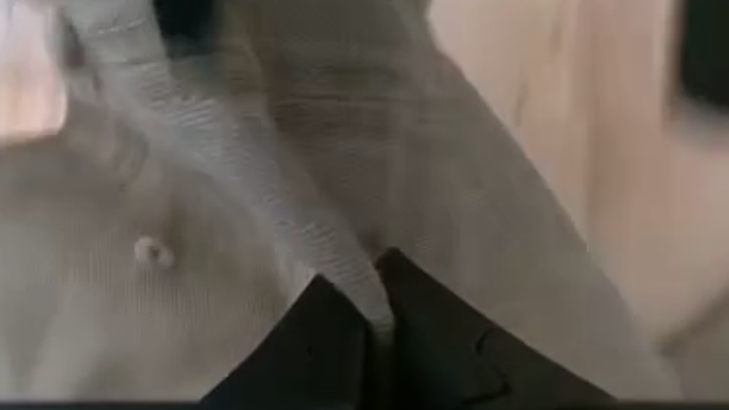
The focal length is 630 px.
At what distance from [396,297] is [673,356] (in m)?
0.140

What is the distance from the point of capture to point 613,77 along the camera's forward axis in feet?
0.700

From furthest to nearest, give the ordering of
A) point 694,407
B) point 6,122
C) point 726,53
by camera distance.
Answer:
1. point 6,122
2. point 726,53
3. point 694,407

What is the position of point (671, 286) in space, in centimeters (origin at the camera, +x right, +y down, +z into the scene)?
(9.2, 2.4, 20.0)

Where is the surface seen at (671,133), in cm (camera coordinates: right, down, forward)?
(9.7, -2.3, 20.7)

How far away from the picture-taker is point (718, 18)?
64 mm

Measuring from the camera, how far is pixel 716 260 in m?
0.199

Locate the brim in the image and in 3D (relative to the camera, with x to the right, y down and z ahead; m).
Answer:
(336, 254), at (-0.004, 0.007, 0.094)

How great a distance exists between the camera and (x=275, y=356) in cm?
6.9

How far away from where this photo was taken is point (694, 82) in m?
0.067

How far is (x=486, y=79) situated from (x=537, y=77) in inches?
0.66

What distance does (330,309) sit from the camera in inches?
3.19

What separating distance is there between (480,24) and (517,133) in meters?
0.042

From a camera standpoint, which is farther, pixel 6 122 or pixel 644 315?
pixel 6 122

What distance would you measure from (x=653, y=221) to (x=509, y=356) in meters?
0.154

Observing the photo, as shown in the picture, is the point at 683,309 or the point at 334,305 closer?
the point at 334,305

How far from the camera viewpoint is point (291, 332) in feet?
0.244

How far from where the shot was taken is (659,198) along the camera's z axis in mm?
205
